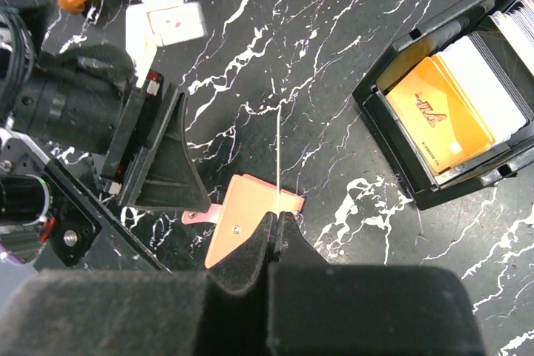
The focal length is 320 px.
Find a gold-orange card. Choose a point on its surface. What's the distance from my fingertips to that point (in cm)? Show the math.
Where the fingertips would meet: at (277, 219), depth ≈ 14.9 cm
Gold-orange card: at (450, 136), depth ≈ 26.3 cm
Ahead = object depth - fingertip depth = 26.3 - 14.9 = 11.4 cm
Right of the fingertips ≈ 13.5 cm
Down from the fingertips ≈ -5.4 cm
Total distance = √(ahead² + right² + down²) = √(11.4² + 13.5² + (-5.4)²) = 18.5 cm
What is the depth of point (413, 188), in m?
0.266
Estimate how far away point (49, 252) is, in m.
0.418
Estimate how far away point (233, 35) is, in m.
0.357
